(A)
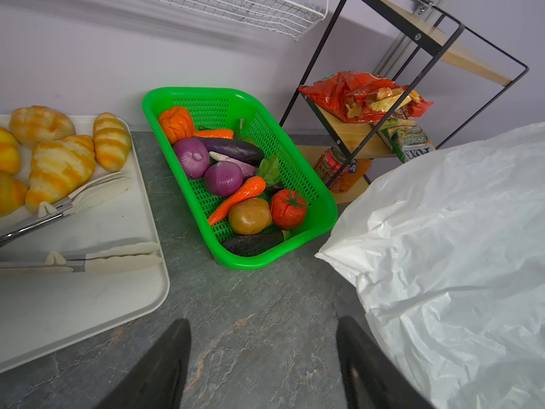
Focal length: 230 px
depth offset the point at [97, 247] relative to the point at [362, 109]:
-0.089 metres
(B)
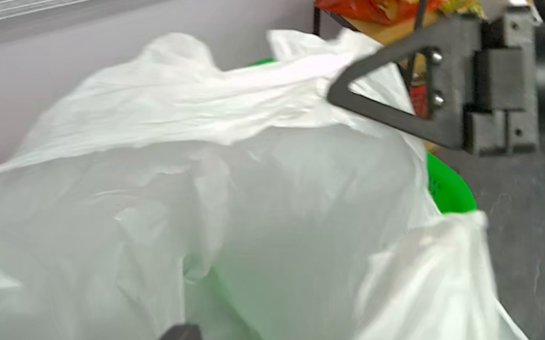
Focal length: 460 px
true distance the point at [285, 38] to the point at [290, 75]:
0.023 metres
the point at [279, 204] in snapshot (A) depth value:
0.439 metres
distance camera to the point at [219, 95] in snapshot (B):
0.235 metres
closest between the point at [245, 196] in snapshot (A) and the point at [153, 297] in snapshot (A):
The point at [153, 297] in snapshot (A)
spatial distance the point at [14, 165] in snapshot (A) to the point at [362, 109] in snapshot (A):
0.558 metres
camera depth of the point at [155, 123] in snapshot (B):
0.224 metres
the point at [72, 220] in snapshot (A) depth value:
0.326 metres
